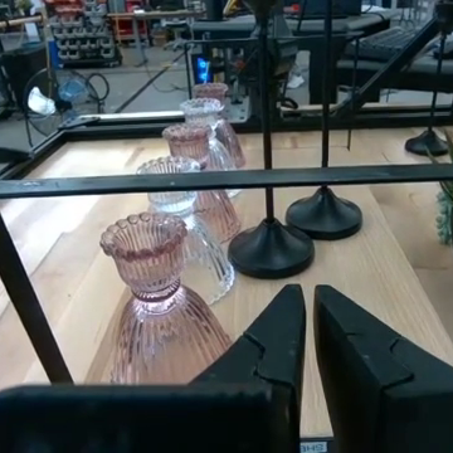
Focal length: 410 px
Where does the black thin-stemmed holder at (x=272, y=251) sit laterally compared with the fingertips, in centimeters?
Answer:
About 1.0 cm left.
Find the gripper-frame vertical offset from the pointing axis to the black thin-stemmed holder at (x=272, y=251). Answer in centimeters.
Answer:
It's 9.0 cm down.
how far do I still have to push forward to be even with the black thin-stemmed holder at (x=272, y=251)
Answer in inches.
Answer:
Around 9.7 in forward.
